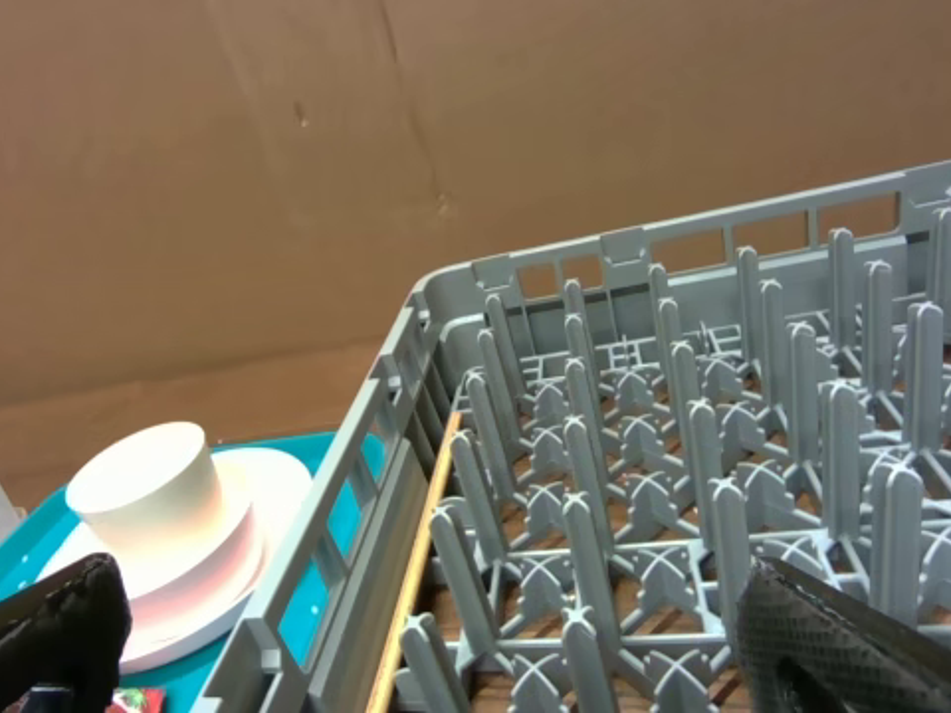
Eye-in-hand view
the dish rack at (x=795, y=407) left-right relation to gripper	right
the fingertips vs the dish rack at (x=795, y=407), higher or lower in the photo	lower
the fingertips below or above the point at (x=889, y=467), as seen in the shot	below
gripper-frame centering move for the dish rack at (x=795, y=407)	right: 18.2 centimetres, down: 8.7 centimetres
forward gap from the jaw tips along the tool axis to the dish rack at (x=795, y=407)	21.1 centimetres
